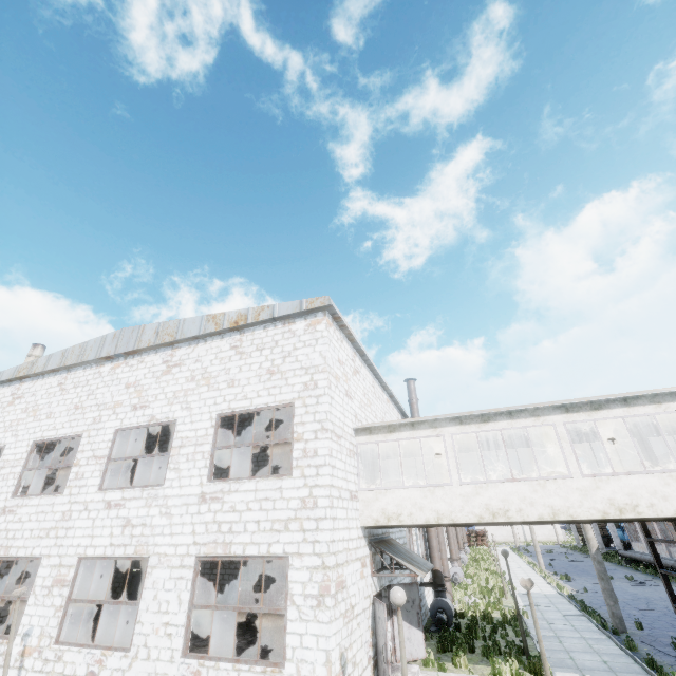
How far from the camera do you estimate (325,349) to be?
35.7 feet

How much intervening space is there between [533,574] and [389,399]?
87.7 ft

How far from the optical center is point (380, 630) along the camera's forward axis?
380 inches

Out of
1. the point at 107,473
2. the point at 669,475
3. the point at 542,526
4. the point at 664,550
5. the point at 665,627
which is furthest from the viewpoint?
the point at 542,526

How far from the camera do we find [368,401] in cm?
1468

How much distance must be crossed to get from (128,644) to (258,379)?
13.3m

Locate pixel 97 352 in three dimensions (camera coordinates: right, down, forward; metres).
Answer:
(-10.30, 0.61, 14.49)

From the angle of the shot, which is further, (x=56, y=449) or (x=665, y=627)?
(x=56, y=449)

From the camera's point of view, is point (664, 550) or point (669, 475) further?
point (664, 550)

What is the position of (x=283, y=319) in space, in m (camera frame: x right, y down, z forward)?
(-1.94, -0.66, 12.04)

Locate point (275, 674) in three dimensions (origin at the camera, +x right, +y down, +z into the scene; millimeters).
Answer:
(-1395, 7465, 7500)

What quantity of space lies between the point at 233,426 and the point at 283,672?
1553 centimetres

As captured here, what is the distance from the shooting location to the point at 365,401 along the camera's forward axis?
14328mm

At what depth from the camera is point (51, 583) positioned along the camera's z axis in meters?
10.5

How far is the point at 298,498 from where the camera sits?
9062mm

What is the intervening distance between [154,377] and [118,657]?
812 centimetres

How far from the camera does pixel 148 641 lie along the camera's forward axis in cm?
874

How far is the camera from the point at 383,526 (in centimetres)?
1091

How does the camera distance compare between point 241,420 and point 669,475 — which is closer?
point 669,475

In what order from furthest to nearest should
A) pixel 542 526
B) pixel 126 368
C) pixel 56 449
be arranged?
pixel 542 526 > pixel 56 449 > pixel 126 368

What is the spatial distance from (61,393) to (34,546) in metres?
5.87

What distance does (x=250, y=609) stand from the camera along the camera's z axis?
828 centimetres

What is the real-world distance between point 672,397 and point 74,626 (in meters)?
27.2
